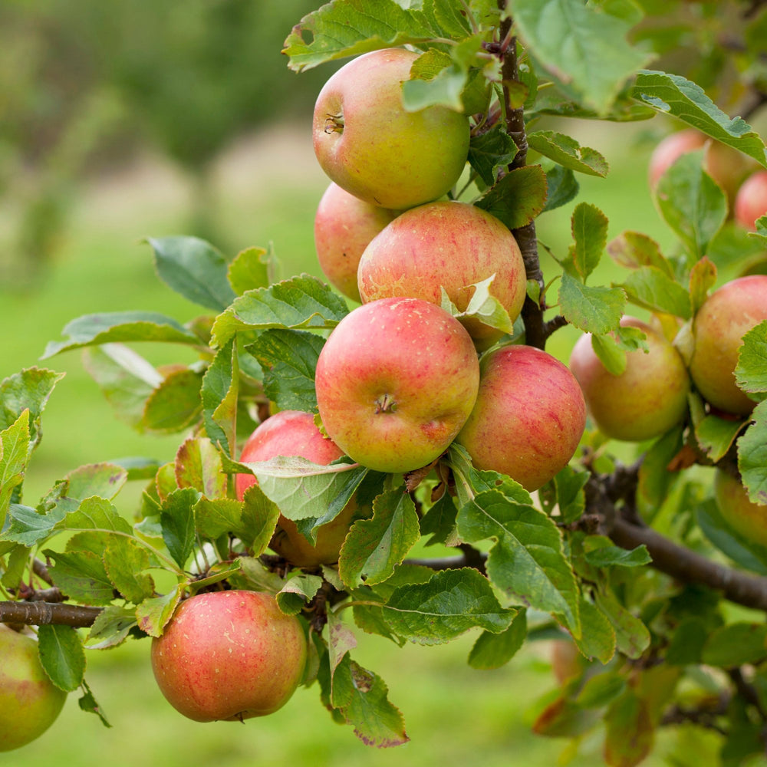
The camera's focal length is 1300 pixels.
line length the green leaf at (120, 330) to the apple at (396, 383): 20 centimetres.
the apple at (396, 383) real width: 7 centimetres.
farther from lens, the apple at (396, 383) or the green leaf at (120, 330): The green leaf.
the green leaf at (120, 330) max extent: 7 centimetres.
